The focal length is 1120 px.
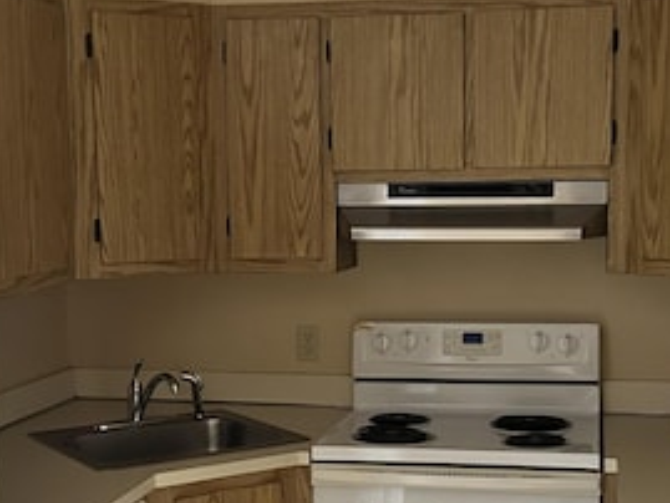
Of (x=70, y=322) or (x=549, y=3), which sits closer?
(x=549, y=3)

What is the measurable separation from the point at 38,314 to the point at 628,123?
1.89 metres

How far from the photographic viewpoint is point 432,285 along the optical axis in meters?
3.51

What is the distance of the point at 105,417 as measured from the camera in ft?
11.4

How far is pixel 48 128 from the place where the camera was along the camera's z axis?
3.04 metres

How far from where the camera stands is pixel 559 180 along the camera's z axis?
3.11m

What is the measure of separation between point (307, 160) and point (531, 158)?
64cm

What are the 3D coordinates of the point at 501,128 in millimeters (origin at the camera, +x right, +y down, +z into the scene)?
(467, -342, 3141)

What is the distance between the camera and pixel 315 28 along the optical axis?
3.25 meters

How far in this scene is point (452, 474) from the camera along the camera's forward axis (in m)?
2.88

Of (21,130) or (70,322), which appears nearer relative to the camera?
(21,130)

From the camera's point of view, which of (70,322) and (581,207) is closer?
(581,207)

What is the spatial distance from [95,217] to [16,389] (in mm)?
639

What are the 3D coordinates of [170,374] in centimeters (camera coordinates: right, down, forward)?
(-48, 36, 331)

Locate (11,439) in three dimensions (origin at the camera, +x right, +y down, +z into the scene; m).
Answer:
(-0.91, 0.53, 3.17)

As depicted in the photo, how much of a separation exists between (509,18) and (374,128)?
479 millimetres

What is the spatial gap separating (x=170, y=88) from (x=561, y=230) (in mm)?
1177

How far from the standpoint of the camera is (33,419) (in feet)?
11.3

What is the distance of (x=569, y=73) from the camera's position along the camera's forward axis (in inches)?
122

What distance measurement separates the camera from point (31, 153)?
2946 millimetres

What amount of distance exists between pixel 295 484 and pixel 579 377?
36.8 inches
